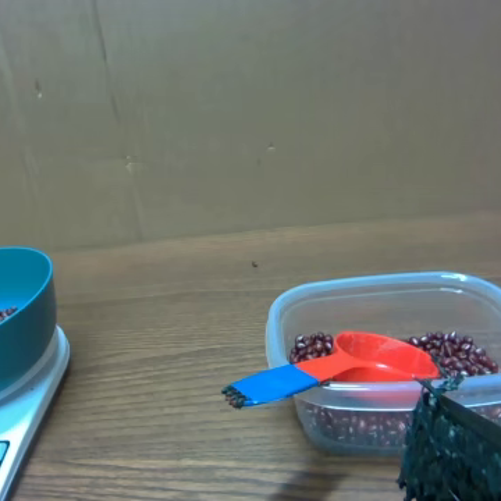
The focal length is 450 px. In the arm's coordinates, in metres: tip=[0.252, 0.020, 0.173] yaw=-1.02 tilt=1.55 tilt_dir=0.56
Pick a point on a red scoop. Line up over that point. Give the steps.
Red scoop: at (365, 361)
Spot straight below the gripper: below the image
Error right in the image ≈ 0.088 m
Error up in the image ≈ 0.153 m
Image right, in the arm's axes = (cos(yaw), sin(yaw)) = (cos(-1.02), sin(-1.02)) = (0.523, -0.852)
Image up, in the arm's axes = (-sin(yaw), cos(yaw)) = (0.852, 0.523)
Move = error right × image right + error up × image up = 0.088 × (0.523, -0.852) + 0.153 × (0.852, 0.523) = (0.176, 0.005) m
Target = tip + move = (0.252, 0.020) + (0.176, 0.005) = (0.428, 0.025) m
Length of the move = √(0.176² + 0.005²) = 0.176 m
Lined up before moving (within 0.02 m)? 0.176 ≥ 0.02, so no
